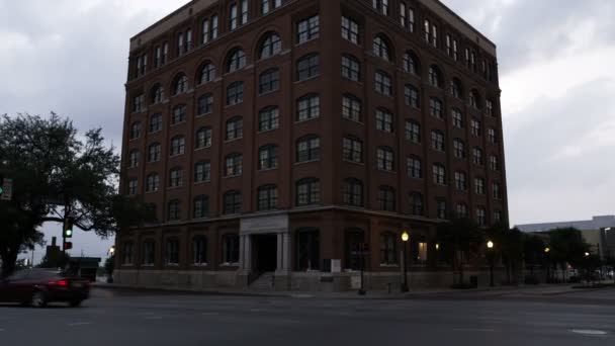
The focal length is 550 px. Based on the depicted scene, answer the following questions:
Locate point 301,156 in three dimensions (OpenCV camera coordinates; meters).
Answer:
(-0.42, -1.27, 41.66)

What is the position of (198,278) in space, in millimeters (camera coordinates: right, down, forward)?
(-9626, 9358, 48500)

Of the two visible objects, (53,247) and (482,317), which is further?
(53,247)

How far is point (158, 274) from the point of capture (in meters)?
53.2

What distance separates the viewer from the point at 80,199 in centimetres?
3844

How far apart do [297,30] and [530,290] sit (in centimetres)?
2671

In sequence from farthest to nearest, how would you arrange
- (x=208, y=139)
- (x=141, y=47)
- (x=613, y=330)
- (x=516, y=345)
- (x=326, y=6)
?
(x=141, y=47) → (x=208, y=139) → (x=326, y=6) → (x=613, y=330) → (x=516, y=345)

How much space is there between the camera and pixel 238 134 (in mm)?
47781

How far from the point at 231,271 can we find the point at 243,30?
21112 millimetres

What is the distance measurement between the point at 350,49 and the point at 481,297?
70.9 feet

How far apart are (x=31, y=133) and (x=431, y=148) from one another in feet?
109

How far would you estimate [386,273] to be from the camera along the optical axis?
1665 inches

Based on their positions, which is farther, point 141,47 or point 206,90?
point 141,47

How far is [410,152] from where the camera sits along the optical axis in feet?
157

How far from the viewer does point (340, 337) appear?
1123cm

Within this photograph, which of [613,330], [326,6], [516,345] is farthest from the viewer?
[326,6]

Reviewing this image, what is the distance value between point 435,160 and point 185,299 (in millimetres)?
31421

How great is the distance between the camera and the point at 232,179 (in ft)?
155

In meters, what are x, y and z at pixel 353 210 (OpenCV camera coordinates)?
(3.33, 2.74, 39.59)

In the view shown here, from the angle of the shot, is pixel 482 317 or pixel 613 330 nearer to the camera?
pixel 613 330

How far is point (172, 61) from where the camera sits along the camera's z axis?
5719 cm

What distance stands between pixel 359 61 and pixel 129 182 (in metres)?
31.3

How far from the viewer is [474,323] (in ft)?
47.2
